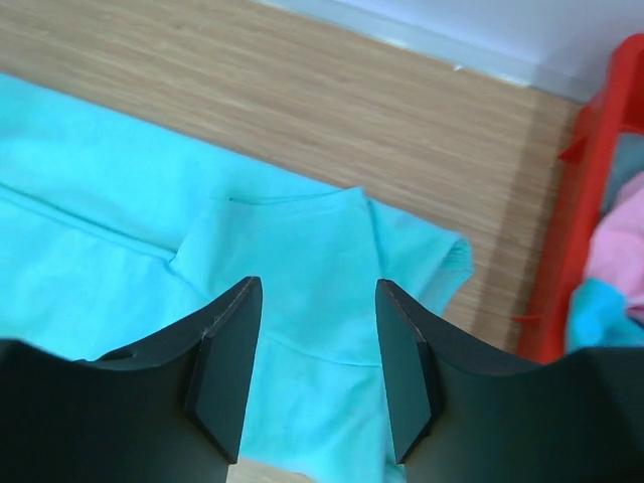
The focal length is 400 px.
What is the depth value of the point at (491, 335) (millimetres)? About 310 mm
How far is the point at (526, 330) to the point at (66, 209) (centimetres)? About 38.8 cm
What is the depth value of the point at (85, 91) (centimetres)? About 35.7 cm
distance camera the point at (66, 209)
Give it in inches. About 13.1 in
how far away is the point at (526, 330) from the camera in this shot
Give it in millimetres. About 300 mm
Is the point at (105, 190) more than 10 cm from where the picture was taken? Yes
